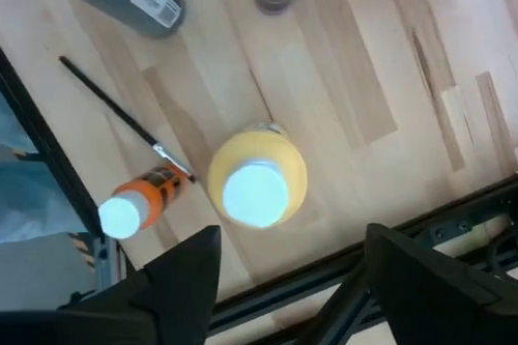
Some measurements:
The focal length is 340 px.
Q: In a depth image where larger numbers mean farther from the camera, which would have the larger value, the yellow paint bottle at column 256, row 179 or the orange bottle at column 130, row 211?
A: the orange bottle
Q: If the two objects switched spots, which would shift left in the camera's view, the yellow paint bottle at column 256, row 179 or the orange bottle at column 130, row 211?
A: the yellow paint bottle
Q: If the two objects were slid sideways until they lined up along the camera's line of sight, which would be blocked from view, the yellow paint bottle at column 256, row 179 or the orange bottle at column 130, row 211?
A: the orange bottle
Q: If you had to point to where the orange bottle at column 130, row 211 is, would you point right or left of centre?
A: left
